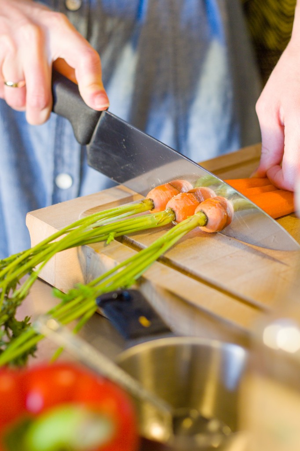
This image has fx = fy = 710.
* **the black knife handle at (74, 108) - width (centimeters):** 3.0
* **the black knife handle at (74, 108) to the green carrot stem at (103, 237) straight line (centimeters):** 18.4
